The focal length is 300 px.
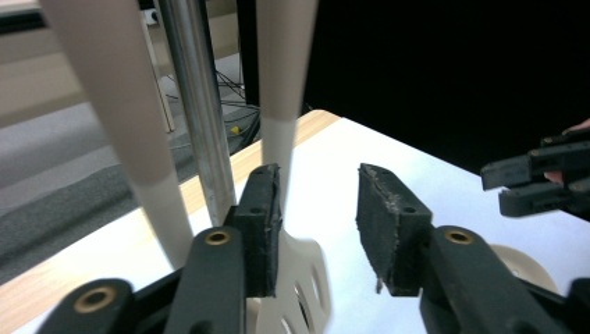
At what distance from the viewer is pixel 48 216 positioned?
3.933ft

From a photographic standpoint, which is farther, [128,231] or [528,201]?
[128,231]

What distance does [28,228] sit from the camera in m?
1.15

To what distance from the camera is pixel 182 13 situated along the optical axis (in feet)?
0.36

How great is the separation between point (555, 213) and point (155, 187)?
21.78 inches

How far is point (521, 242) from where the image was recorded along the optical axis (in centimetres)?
40.2

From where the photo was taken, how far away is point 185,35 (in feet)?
0.37

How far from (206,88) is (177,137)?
1.63 m

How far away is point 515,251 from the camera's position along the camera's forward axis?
32.3cm

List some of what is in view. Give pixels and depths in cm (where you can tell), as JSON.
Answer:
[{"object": "steel post", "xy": [198, 105], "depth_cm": 13.1}, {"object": "spatula blade", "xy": [299, 277]}]

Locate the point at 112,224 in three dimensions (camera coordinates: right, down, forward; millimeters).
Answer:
(-262, 82, 430)

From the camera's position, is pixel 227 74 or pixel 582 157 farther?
pixel 227 74

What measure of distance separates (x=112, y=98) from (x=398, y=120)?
1.29 metres

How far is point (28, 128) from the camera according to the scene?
5.394 feet

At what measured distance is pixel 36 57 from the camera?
1111mm

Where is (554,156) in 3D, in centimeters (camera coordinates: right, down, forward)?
(22.1, -0.9, 25.5)

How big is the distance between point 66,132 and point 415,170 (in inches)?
72.36

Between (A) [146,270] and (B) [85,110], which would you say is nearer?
(A) [146,270]
